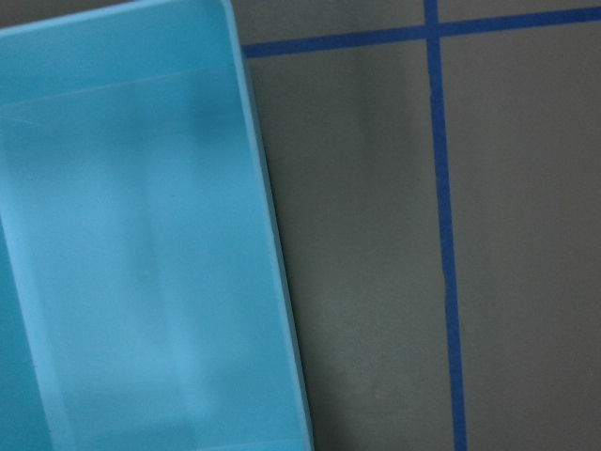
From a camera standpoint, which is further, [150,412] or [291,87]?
[150,412]

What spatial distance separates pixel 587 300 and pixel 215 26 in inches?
13.38

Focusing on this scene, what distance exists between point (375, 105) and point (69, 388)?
34.2cm

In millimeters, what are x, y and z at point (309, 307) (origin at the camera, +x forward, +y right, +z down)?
(351, 7, 68)

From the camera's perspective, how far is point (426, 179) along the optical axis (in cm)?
33.6

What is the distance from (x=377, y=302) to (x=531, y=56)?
22.0cm

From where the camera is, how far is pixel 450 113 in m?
0.331

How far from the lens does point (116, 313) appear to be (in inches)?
13.99

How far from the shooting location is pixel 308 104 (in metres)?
0.335

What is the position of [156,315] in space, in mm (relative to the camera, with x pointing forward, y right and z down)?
(354, -118, 75)

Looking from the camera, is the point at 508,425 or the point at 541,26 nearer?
the point at 541,26

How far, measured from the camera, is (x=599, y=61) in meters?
0.322

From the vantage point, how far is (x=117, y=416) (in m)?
0.364

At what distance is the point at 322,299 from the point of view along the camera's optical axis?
349mm

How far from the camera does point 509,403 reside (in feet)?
1.152

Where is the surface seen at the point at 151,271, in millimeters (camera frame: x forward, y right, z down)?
(351, -121, 38)

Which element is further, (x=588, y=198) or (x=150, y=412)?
(x=150, y=412)

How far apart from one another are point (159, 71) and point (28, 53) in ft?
0.289

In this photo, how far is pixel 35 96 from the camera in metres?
0.336

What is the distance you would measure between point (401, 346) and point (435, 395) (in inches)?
1.96

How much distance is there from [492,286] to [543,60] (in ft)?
0.575
